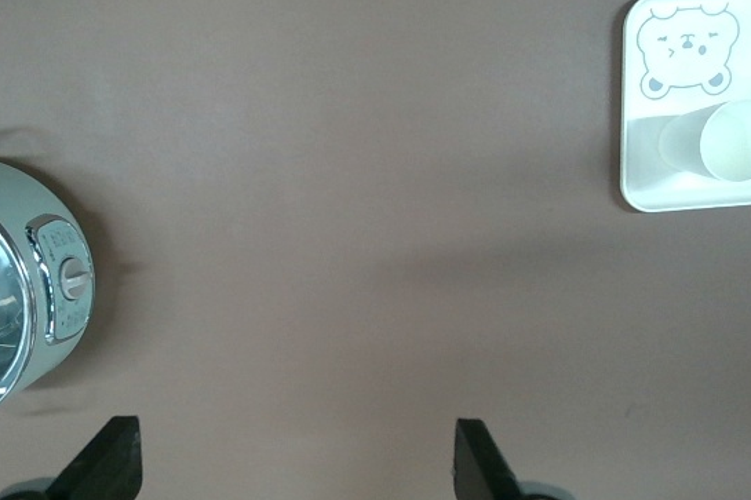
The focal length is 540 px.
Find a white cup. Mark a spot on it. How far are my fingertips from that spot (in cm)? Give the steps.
Where the fingertips would meet: at (297, 447), depth ~ 16.4 cm
White cup: at (717, 142), depth ~ 47.9 cm
Ahead = object depth - fingertip depth = 47.9 - 16.4 = 31.5 cm
Right of the fingertips ~ 36.0 cm
Down from the fingertips ~ -15.6 cm
Distance = sqrt(ahead**2 + right**2 + down**2) = sqrt(31.5**2 + 36.0**2 + (-15.6)**2) = 50.3 cm
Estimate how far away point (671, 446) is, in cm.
62.3
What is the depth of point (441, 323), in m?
0.60
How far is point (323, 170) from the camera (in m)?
0.57
